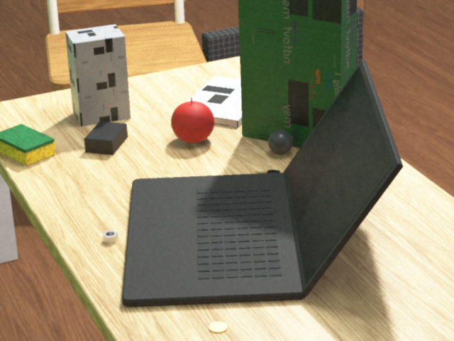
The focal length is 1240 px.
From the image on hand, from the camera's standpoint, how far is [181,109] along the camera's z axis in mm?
2022

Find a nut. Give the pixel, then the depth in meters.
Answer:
(110, 236), 1.754 meters

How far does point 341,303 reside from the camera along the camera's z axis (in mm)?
1596

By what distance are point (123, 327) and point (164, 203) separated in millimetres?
312

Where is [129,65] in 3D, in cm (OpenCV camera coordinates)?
(-27.3, -29.5, 345.8)

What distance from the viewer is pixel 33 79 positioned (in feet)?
15.173

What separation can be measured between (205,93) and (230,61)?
19.3 cm

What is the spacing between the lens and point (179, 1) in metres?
3.724

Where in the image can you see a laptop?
(262, 214)

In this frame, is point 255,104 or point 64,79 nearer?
point 255,104

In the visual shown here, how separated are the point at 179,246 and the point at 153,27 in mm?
2088

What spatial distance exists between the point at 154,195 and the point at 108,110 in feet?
1.041

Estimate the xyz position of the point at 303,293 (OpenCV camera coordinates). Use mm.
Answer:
(99, 159, 1600)

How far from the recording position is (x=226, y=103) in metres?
2.162

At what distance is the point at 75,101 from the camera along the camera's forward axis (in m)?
2.134

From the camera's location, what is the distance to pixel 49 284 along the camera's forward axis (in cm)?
330.0

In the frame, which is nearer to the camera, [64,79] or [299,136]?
[299,136]

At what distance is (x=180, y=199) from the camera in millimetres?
1844

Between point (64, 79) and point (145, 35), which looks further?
point (145, 35)
